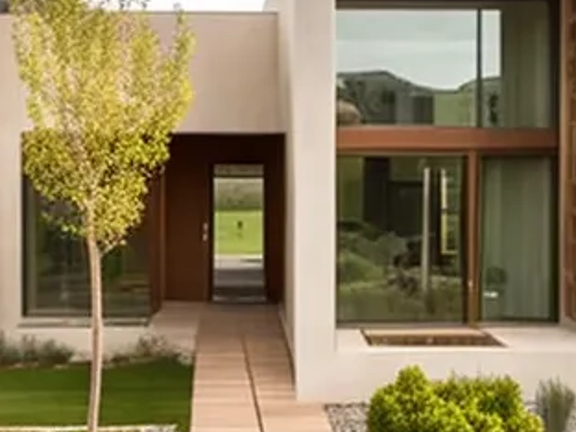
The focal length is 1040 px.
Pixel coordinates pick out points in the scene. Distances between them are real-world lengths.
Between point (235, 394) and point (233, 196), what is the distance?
7.52m

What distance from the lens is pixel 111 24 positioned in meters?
7.58

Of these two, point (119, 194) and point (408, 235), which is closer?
point (119, 194)

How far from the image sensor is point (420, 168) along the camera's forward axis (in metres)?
13.2

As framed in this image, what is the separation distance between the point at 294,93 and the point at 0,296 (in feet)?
17.9

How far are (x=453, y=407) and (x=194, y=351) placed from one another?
642 centimetres

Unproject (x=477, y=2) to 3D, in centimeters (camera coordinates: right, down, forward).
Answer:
(243, -274, 1330)

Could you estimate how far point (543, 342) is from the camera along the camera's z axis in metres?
11.4

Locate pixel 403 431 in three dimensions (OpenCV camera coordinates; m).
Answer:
(0.78, 1.45, 7.00)

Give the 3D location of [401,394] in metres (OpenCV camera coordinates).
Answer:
(0.81, 1.27, 7.37)

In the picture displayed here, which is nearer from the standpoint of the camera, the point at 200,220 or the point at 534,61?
the point at 534,61

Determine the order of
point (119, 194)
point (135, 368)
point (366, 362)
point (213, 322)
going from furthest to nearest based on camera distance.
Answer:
point (213, 322) > point (135, 368) > point (366, 362) > point (119, 194)

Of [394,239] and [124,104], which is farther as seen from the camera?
[394,239]

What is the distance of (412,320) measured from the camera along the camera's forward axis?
43.1 feet

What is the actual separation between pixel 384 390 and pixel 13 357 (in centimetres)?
697

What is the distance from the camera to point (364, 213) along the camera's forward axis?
1310cm

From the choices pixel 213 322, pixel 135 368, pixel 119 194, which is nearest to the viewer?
pixel 119 194

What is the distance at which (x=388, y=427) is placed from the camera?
7130 mm

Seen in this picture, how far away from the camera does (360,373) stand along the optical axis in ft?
34.3

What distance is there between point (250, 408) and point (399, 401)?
3.03m

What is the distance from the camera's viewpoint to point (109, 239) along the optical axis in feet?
25.8

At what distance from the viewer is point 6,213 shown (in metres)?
13.6

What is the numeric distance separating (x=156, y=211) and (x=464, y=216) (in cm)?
474
